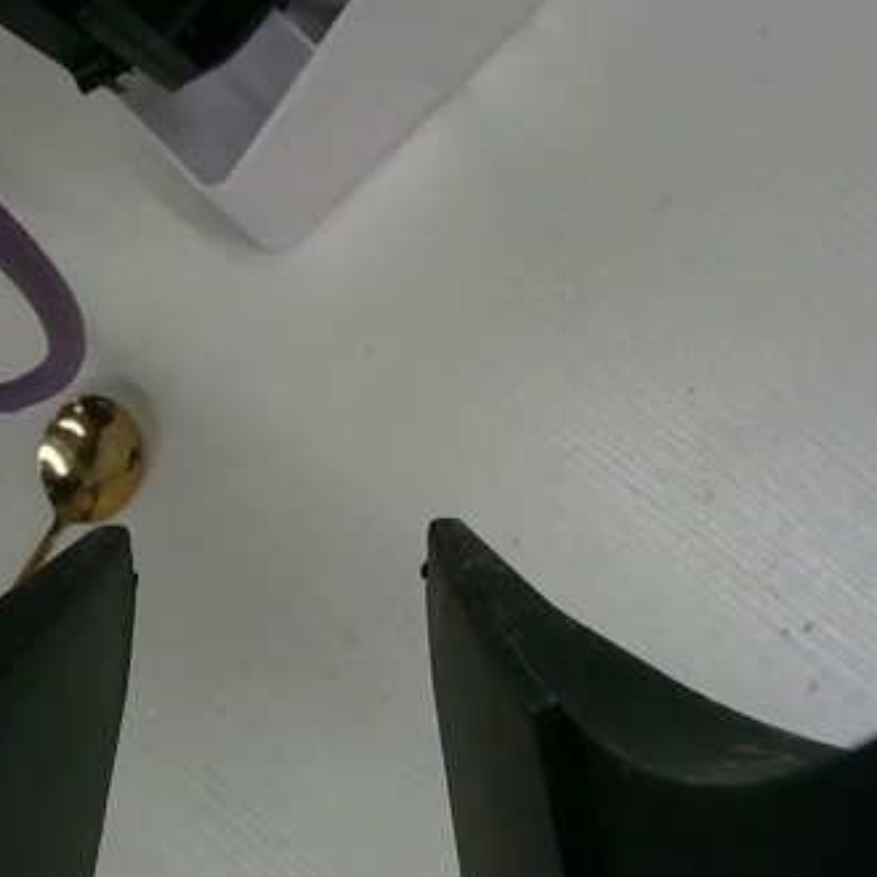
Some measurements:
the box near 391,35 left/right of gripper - Right
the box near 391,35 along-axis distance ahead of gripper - 18.6 cm
